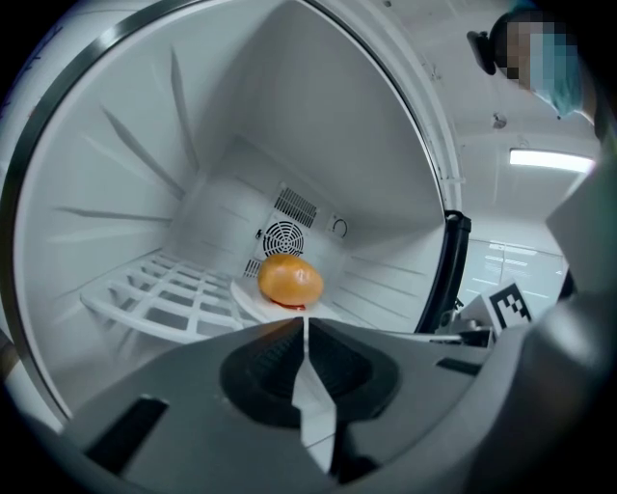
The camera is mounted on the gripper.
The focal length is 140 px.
Measured from the camera, the surface at (203, 296) is 11cm away.
The surface at (179, 260) sits 17cm from the camera.
For the surface at (362, 223) versus the surface at (422, 154), closer to the camera is the surface at (422, 154).
By my estimate, the surface at (198, 163) is 14cm from the camera.
From where the picture was taken, the surface at (382, 180) is about 20cm away.
The distance separating the surface at (286, 200) and the surface at (422, 154) is roughly 22cm.
The camera is separated from the surface at (286, 200) by 26cm.
